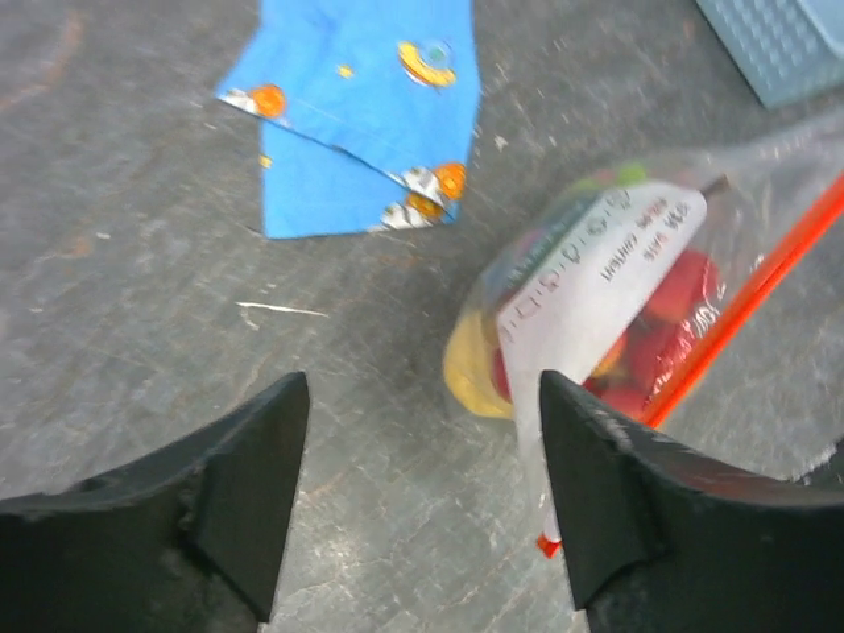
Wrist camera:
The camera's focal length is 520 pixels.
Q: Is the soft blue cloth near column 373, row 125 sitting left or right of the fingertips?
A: Left
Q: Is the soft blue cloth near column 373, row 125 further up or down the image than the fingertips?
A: Up
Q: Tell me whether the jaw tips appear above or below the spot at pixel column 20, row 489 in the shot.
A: Above
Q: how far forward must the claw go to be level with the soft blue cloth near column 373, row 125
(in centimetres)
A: 31.8 cm
